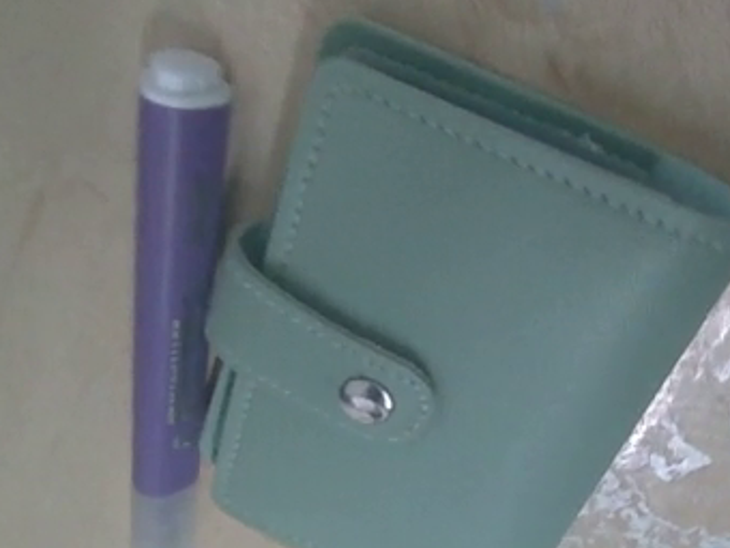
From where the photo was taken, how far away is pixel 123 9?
15.5 cm

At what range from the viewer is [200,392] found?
0.182m

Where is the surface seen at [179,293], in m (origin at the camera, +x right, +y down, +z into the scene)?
(-0.035, 0.004, 0.165)

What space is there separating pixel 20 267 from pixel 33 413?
4.1 cm

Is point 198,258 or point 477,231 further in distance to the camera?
point 198,258

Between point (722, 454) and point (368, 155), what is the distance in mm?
94

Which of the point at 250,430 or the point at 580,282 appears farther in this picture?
the point at 250,430

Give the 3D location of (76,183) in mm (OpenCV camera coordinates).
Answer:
(-56, -17, 175)

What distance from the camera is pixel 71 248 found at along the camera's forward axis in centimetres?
18.3

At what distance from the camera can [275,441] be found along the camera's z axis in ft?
0.555

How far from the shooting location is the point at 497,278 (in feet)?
0.452

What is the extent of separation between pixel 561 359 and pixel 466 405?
0.80 inches

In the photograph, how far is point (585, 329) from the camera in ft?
0.453

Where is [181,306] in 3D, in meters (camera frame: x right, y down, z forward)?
(-0.035, 0.006, 0.167)

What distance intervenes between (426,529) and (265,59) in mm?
95

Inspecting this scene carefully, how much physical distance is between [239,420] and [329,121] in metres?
0.066

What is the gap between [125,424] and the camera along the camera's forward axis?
20.4cm

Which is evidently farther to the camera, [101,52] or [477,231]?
[101,52]

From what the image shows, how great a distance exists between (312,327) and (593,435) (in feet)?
0.177

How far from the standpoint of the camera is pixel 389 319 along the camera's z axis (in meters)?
0.147

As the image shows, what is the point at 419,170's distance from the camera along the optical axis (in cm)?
13.3
